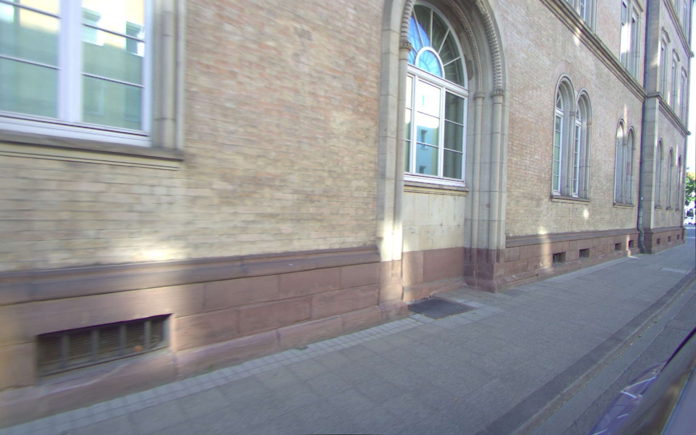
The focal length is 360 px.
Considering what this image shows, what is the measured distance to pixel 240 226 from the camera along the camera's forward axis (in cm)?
330

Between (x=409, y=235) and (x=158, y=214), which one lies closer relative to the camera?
(x=158, y=214)

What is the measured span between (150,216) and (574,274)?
8.68m

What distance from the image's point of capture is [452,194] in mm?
6282

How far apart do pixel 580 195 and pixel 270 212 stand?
29.3 ft

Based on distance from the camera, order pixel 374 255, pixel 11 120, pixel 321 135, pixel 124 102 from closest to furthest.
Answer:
pixel 11 120, pixel 124 102, pixel 321 135, pixel 374 255

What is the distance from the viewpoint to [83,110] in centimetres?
306

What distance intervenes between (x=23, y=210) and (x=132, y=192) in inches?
25.0

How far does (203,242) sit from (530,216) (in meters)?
6.61

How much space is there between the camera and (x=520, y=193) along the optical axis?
23.0 ft

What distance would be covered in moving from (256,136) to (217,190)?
62 cm

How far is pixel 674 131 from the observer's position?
16.5 metres

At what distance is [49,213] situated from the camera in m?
2.41

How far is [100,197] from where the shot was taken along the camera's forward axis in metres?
2.60

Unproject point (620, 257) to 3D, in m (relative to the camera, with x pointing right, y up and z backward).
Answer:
(8.69, -1.34, -11.28)

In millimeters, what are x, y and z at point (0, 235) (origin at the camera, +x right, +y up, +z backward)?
(-2147, -134, -2251)

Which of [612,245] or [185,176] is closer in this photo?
[185,176]

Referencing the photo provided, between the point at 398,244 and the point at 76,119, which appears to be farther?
the point at 398,244

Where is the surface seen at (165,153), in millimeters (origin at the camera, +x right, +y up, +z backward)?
(-1387, 450, -2807)

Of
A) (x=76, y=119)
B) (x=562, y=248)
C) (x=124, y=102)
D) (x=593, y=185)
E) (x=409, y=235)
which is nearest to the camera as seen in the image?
(x=76, y=119)

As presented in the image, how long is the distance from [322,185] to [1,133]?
254 cm

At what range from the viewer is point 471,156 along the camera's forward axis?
21.4 ft

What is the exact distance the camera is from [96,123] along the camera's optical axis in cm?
313
